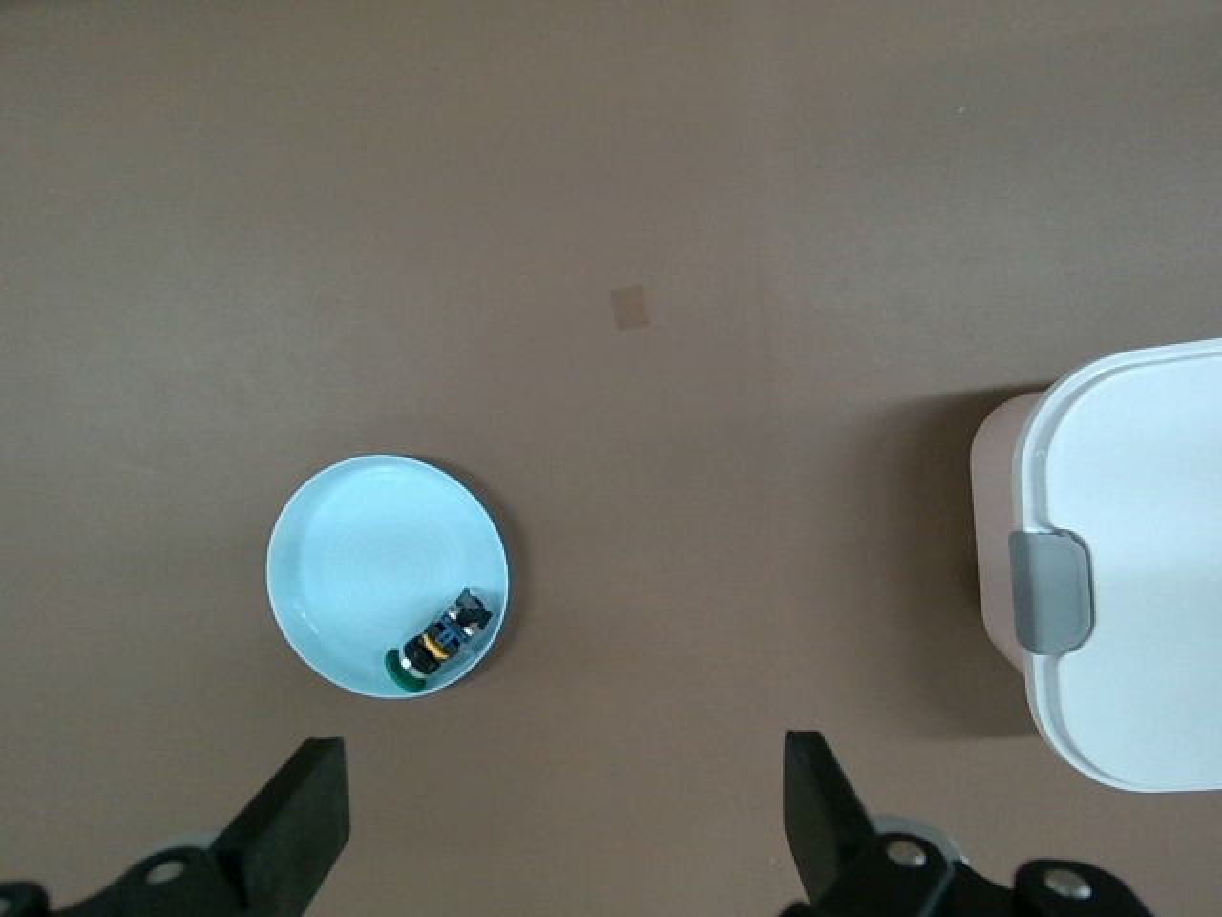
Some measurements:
Q: Give your best guess for how wide the light blue plate is. (Unit: meters)
A: 0.183 m
Q: please estimate depth for the light blue plate
(Unit: meters)
A: 0.562 m
